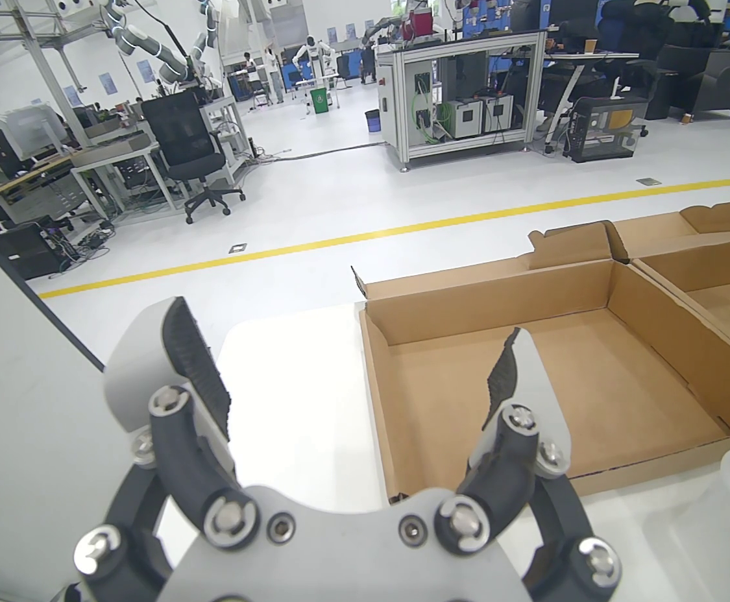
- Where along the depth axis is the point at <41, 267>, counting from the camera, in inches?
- I'd say 96.8 inches.
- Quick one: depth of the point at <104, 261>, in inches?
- Approximately 97.5 inches.
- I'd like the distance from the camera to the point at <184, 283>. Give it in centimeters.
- That's 200.8 centimeters.
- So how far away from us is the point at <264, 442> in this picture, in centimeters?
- The point at <264, 442> sits about 32.5 centimeters away.
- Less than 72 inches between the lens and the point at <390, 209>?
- no
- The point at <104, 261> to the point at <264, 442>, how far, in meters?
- Straight line: 3.067 meters.
